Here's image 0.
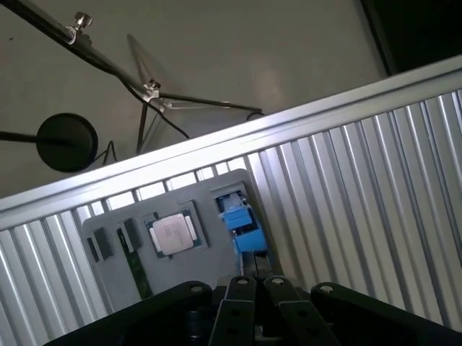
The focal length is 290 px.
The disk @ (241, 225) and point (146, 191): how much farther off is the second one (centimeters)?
About 15.0 cm
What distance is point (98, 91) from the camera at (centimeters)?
About 117.2 cm
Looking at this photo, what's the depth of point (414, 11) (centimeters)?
About 107.7 cm
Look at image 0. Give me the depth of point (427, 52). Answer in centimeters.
About 107.6 cm
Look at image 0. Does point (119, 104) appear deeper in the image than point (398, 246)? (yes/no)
Yes
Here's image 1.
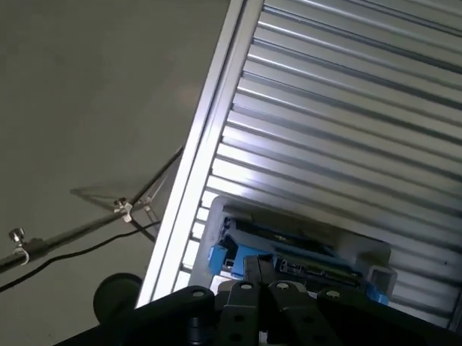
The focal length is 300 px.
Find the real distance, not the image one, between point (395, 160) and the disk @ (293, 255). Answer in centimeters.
About 21.5 cm
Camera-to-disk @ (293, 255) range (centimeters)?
About 21.0 cm
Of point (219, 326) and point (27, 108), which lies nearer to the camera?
Point (219, 326)
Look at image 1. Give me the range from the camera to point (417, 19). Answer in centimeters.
About 34.4 cm
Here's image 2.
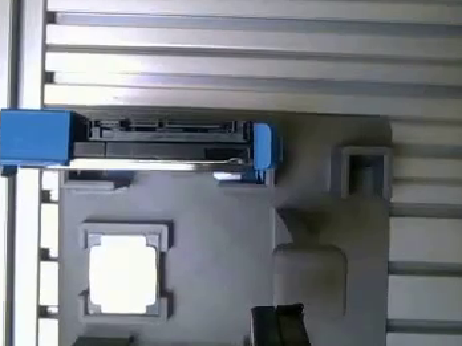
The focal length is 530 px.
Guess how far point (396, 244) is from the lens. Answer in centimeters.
About 35.2 cm
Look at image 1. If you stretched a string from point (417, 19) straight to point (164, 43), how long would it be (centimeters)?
About 104.8 cm
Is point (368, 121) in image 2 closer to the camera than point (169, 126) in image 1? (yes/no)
Yes
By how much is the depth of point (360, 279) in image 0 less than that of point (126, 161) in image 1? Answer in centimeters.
85.4 cm
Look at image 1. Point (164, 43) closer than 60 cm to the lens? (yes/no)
No
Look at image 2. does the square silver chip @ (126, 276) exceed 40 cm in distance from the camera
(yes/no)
No
